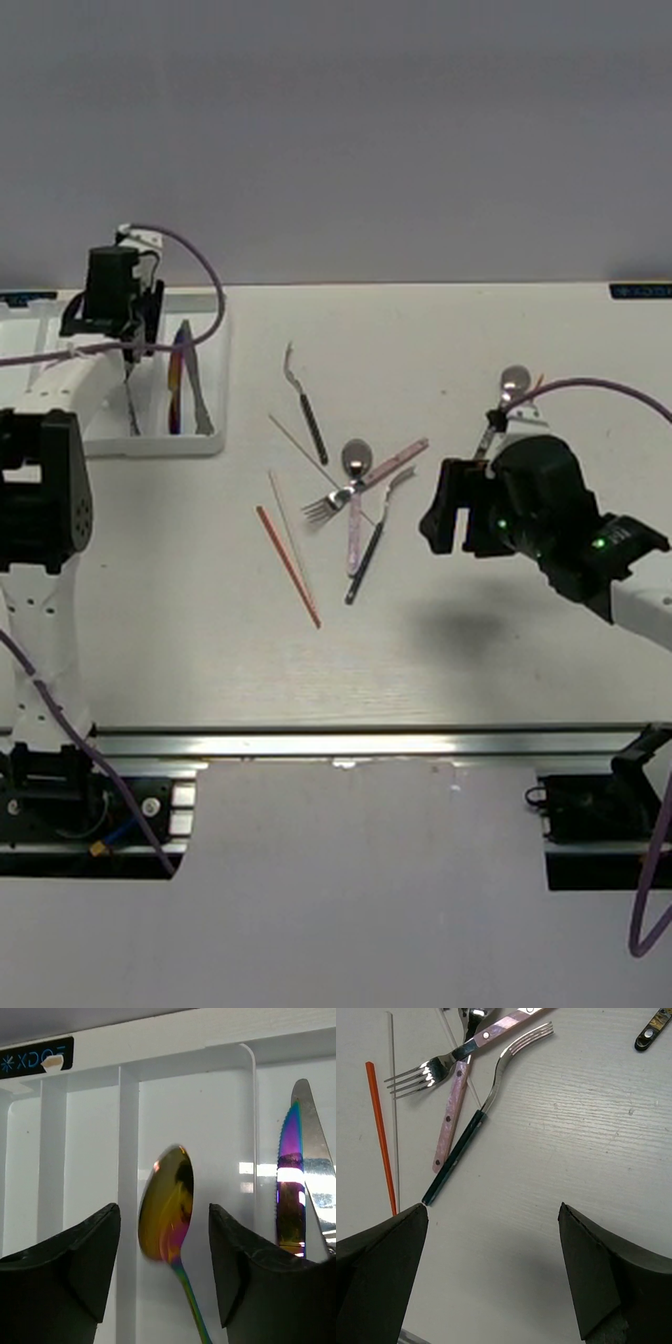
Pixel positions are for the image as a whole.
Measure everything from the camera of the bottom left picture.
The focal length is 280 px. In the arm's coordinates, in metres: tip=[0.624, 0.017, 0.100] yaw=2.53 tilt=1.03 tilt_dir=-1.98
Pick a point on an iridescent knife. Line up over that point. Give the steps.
Iridescent knife: pixel (290, 1183)
Where the gripper would land: (197, 1209)
Gap right in the image ≈ 0.069 m
Gap up in the image ≈ 0.019 m
Image right, in the arm's axes = (cos(yaw), sin(yaw)) = (cos(2.53), sin(2.53)) = (-0.819, 0.574)
Image up, in the arm's axes = (-sin(yaw), cos(yaw)) = (-0.574, -0.819)
Move = gap right × image right + gap up × image up = 0.069 × (-0.819, 0.574) + 0.019 × (-0.574, -0.819) = (-0.067, 0.024) m
Goal = tip + move = (0.624, 0.017) + (-0.067, 0.024) = (0.557, 0.041) m
Distance to move = √((-0.067)² + 0.024²) = 0.071 m
Already lined up (within 0.02 m)? 0.071 ≥ 0.02, so no
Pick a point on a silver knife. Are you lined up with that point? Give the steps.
Silver knife: pixel (322, 1190)
Where the gripper would land: (197, 1209)
Gap right in the image ≈ 0.090 m
Gap up in the image ≈ 0.014 m
Image right, in the arm's axes = (cos(yaw), sin(yaw)) = (cos(2.53), sin(2.53)) = (-0.819, 0.574)
Image up, in the arm's axes = (-sin(yaw), cos(yaw)) = (-0.574, -0.819)
Move = gap right × image right + gap up × image up = 0.090 × (-0.819, 0.574) + 0.014 × (-0.574, -0.819) = (-0.082, 0.040) m
Goal = tip + move = (0.624, 0.017) + (-0.082, 0.040) = (0.542, 0.057) m
Distance to move = √((-0.082)² + 0.040²) = 0.091 m
Lined up (within 0.02 m)? 0.091 ≥ 0.02, so no
